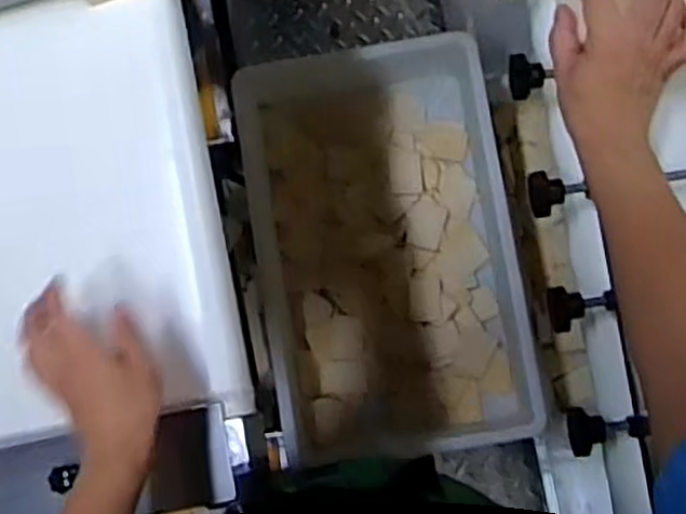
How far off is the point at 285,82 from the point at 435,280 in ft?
1.401

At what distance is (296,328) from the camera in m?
1.378

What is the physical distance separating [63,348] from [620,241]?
40.9 centimetres

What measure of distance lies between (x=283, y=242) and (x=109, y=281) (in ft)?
2.307

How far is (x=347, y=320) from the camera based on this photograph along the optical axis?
137.9 cm

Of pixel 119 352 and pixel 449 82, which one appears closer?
pixel 119 352

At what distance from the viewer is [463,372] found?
1377 millimetres

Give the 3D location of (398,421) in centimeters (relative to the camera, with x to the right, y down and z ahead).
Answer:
(9.4, 28.0, 136.4)

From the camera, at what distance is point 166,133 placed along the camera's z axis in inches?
29.23

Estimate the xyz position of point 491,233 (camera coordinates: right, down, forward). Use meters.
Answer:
(0.252, -0.040, 1.356)

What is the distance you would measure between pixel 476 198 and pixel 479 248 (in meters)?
0.090

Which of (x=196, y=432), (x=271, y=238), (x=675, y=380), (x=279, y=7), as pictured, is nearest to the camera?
(x=675, y=380)

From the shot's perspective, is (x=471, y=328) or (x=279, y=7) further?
(x=279, y=7)

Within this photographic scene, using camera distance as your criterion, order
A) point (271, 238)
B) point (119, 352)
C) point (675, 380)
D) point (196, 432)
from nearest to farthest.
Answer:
point (675, 380) → point (119, 352) → point (196, 432) → point (271, 238)

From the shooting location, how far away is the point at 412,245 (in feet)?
4.555

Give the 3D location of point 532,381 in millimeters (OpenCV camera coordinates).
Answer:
(305, 201, 1280)

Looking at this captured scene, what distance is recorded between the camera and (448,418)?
4.501ft

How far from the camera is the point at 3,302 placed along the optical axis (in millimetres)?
778

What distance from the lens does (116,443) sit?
589 millimetres

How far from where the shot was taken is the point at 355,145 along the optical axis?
1398mm

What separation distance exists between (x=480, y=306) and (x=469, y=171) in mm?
238

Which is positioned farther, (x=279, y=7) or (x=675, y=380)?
(x=279, y=7)

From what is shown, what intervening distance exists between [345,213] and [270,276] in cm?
18.9
